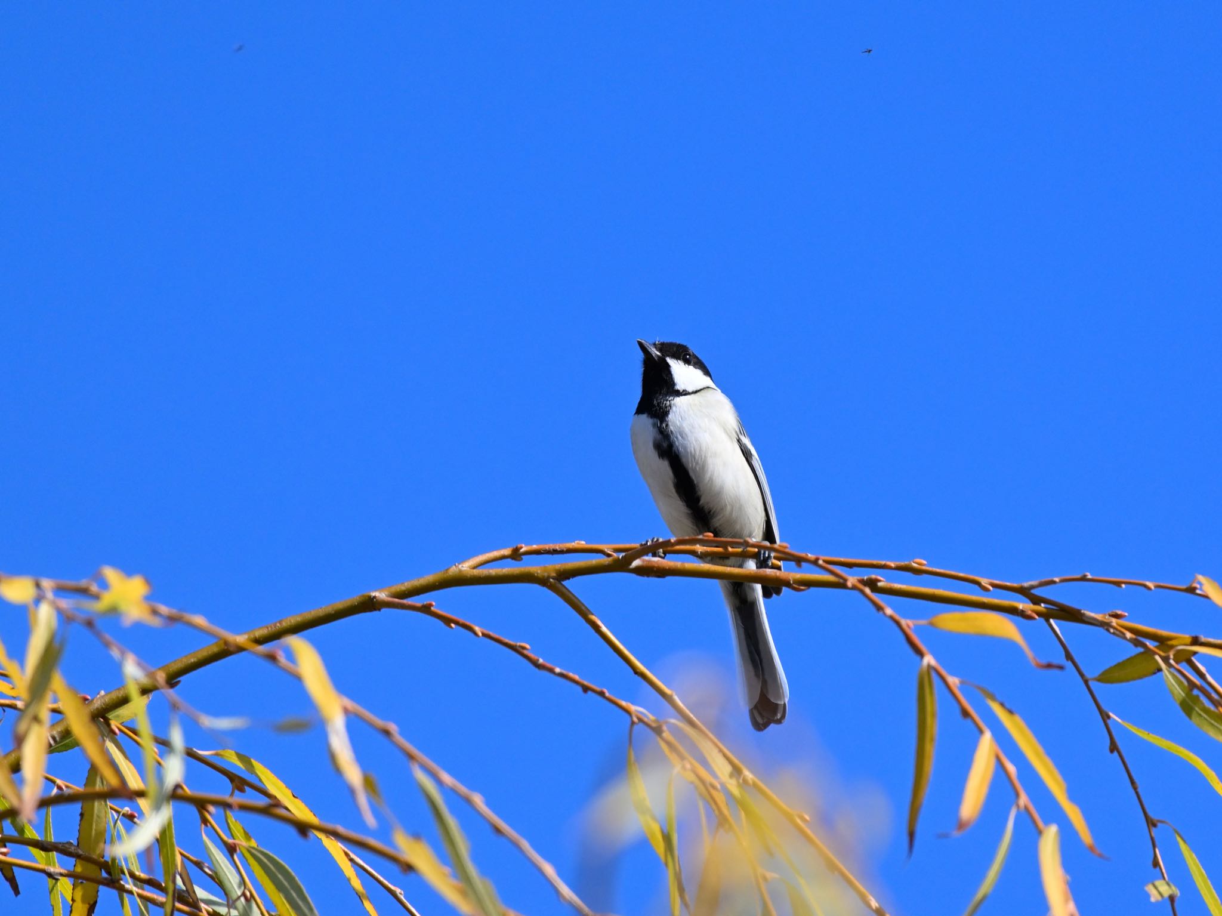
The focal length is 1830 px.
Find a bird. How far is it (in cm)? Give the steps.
Pixel: (713, 497)
Edge pixels: (661, 344), (782, 721)
Size in pixels = √((782 - 661)² + (721 - 344)²) = 396 px
Actual size ≈ 13.2 cm
Depth = focal length · actual size / size in pixels = 1830 · 13.2 / 396 = 61.0 cm
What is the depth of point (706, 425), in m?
0.610
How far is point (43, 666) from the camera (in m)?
0.312
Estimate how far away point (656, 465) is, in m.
0.608
